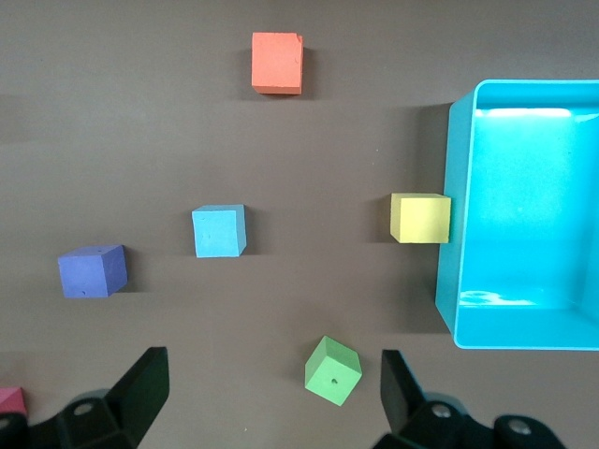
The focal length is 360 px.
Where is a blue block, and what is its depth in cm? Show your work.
Pixel: (92, 270)
Opposite edges: (91, 246), (94, 296)
Size in the image = √((94 − 91)² + (296 − 246)²) = 50 px
Physical size ≈ 7.4 cm
Depth = focal length × physical size ÷ size in the image = 360 × 7.4 ÷ 50 = 53.3 cm
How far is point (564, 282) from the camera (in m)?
0.536
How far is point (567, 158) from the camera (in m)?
0.502
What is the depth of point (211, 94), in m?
0.500
